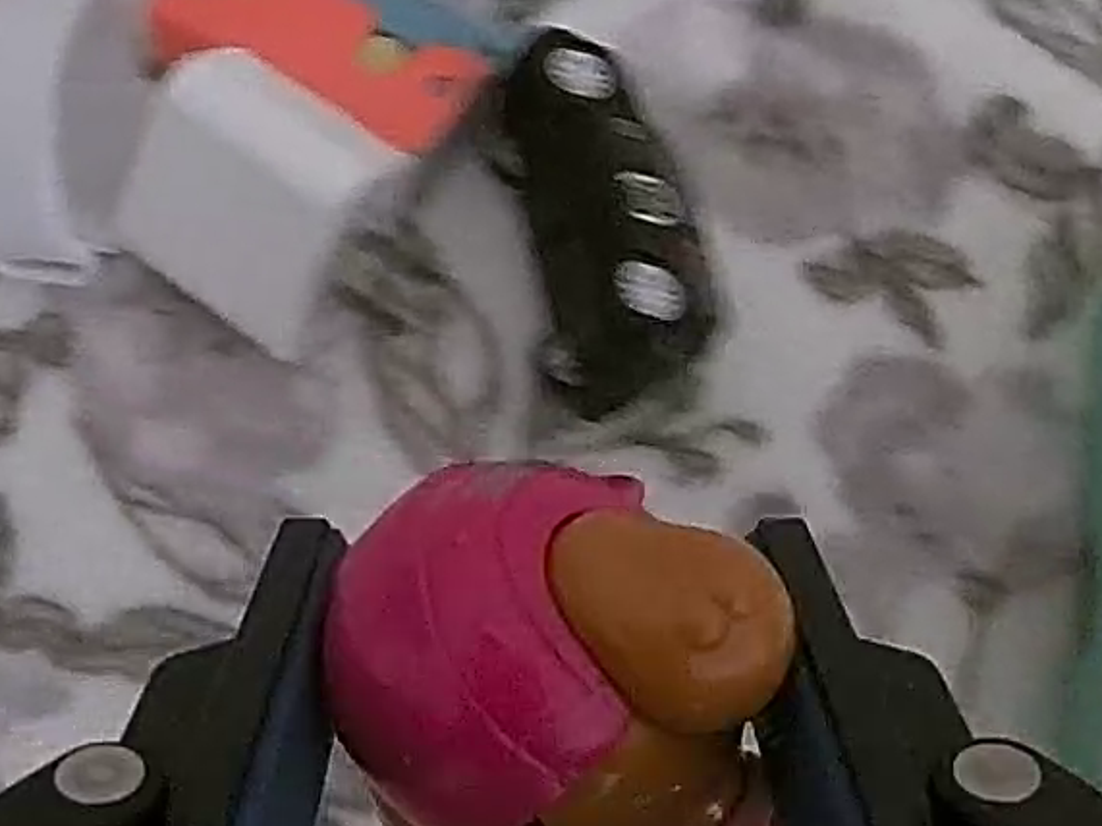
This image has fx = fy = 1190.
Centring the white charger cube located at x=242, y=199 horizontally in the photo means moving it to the right.
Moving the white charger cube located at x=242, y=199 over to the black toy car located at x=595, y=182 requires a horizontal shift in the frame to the right.
